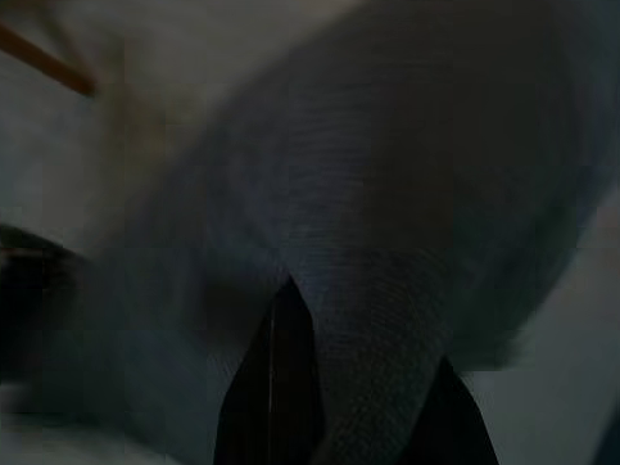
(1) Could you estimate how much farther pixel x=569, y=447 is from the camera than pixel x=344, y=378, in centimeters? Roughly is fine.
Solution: The camera's distance to pixel x=569, y=447 is greater than its distance to pixel x=344, y=378 by 46 centimeters.
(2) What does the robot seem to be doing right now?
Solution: It seems to be handling something large, dark and soft-looking with its gripper, though the exact task isn't clear.
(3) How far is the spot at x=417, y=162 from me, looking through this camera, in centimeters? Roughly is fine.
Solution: The spot at x=417, y=162 is at a depth of 9 centimeters.
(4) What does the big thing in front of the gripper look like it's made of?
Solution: It looks like it's made of a soft, finely ribbed or woven fabric.
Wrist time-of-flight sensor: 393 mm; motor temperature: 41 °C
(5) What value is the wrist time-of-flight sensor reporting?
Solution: The wrist time-of-flight sensor is reporting 393 mm.
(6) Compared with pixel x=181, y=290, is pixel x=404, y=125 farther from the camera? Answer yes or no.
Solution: no
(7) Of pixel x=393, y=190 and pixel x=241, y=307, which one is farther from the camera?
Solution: From the camera's viewpoint, the farther of pixel x=241, y=307 and pixel x=393, y=190 is pixel x=241, y=307.
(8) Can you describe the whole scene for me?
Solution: The picture is very dim and blurry, with a large dark grey, fabric-like item filling most of the view. Two black pointed gripper fingers reach up from the bottom edge. Behind the item is a greyish surface, with a thin orange-brown bar in the upper left corner and a dark object at the left edge.
